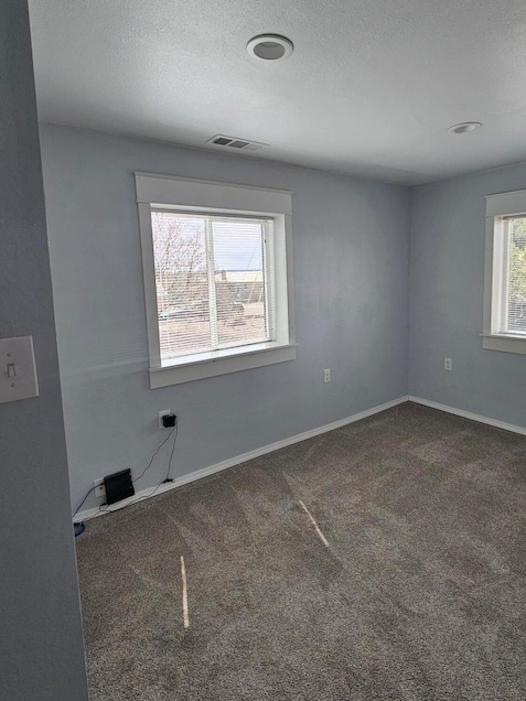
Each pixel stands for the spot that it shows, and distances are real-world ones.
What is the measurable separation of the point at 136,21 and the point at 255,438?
9.06 feet

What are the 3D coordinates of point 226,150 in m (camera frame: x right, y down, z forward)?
(-0.26, -1.48, 2.70)

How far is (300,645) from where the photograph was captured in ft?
5.46

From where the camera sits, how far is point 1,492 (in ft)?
2.78

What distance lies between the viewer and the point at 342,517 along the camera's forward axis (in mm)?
2427

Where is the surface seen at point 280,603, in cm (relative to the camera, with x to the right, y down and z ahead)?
(9, 114, 187)

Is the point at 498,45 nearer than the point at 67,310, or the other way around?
the point at 498,45

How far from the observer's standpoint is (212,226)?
2869 millimetres

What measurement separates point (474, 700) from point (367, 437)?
217cm

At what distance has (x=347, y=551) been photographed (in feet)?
7.05

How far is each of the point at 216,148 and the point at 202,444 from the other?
2.18m

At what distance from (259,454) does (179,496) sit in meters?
0.75

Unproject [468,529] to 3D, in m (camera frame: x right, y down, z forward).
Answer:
(1.20, 1.02, 2.23)

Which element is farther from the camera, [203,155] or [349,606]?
[203,155]

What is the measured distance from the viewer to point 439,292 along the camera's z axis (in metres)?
3.85

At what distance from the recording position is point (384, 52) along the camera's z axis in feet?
4.67

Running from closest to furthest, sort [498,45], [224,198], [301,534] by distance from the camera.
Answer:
[498,45]
[301,534]
[224,198]

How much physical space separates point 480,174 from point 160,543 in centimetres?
390

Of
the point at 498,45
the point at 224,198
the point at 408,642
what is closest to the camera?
the point at 498,45

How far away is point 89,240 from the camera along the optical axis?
7.78 ft

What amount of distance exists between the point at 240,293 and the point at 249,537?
1.73 meters

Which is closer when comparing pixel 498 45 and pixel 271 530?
pixel 498 45

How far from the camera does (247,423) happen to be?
3.21 meters
